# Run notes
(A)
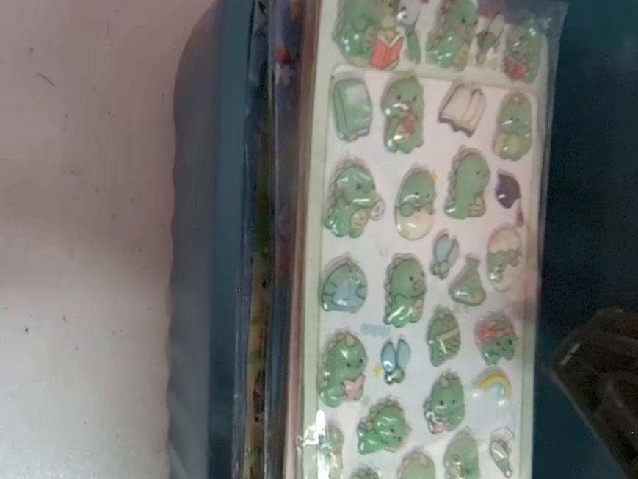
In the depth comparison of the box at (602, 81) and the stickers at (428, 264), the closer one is the stickers.
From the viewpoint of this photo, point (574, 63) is 20.3 cm away.
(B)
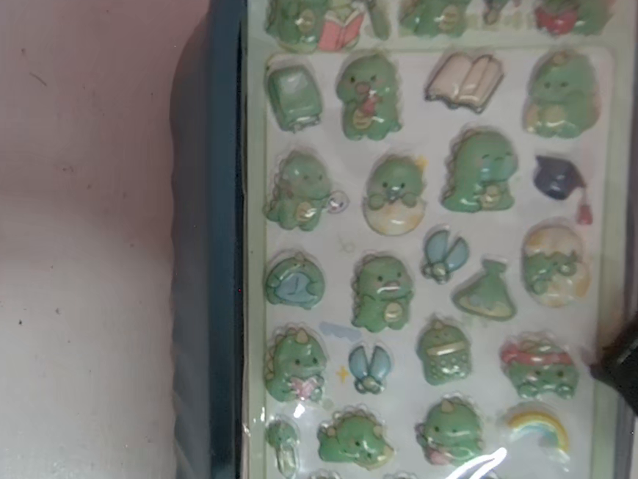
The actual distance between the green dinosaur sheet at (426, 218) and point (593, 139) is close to 4.6 cm.
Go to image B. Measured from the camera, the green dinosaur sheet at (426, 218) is 14.1 cm away.
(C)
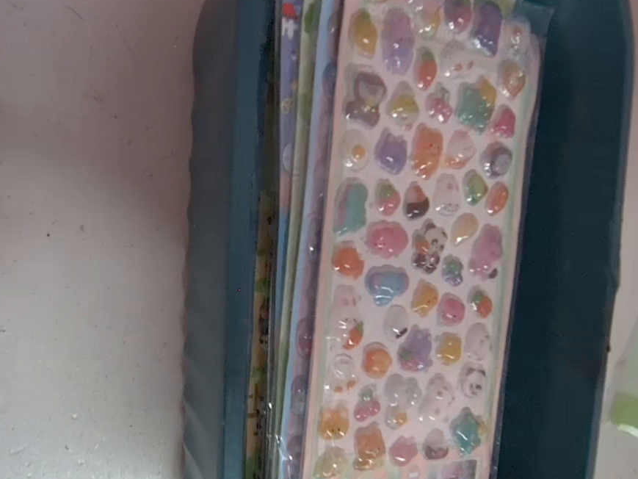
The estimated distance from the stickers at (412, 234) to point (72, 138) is 12.5 cm.
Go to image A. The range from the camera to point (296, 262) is 14.1 cm.
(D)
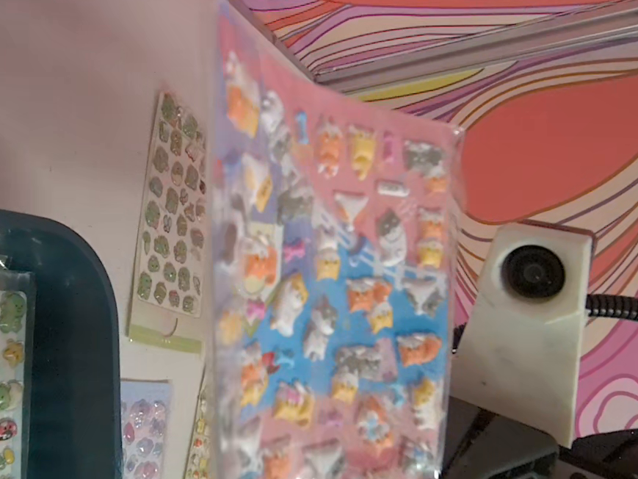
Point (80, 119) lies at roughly 30.5 cm from the camera.
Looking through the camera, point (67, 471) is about 24.1 cm away.
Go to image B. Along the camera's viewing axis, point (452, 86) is 13.9 cm out.
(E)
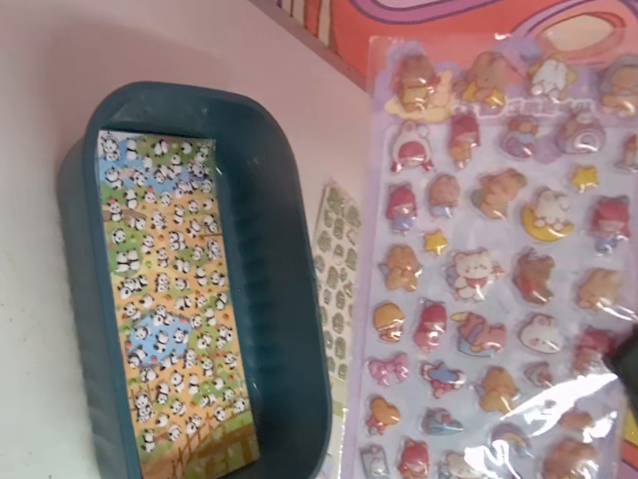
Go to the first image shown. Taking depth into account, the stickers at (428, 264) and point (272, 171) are 6.1 cm apart.
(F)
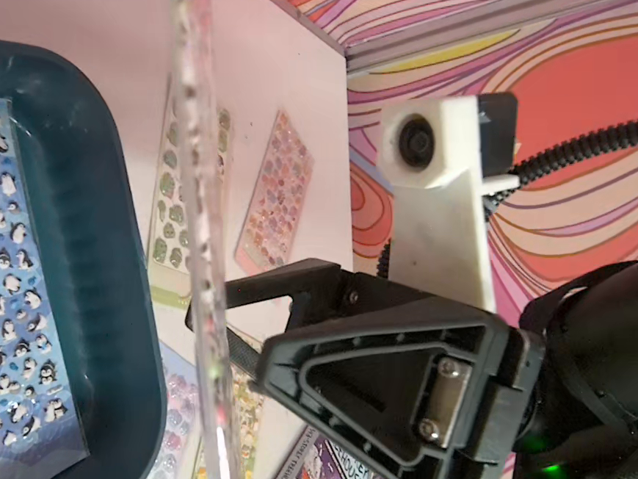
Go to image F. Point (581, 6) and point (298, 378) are 71.4 cm apart.
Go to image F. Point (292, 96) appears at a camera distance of 61.6 cm.
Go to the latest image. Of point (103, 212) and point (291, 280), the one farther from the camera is point (103, 212).
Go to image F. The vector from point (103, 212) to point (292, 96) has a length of 36.9 cm.
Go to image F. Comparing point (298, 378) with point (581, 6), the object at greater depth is point (581, 6).
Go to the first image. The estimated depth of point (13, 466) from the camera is 12.7 cm.
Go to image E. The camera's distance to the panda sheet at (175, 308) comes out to 32.3 cm.
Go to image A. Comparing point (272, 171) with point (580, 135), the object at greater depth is point (580, 135).
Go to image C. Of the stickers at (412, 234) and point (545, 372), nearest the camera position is the stickers at (412, 234).
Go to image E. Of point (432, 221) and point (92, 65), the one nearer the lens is point (432, 221).
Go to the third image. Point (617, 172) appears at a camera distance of 21.4 cm.
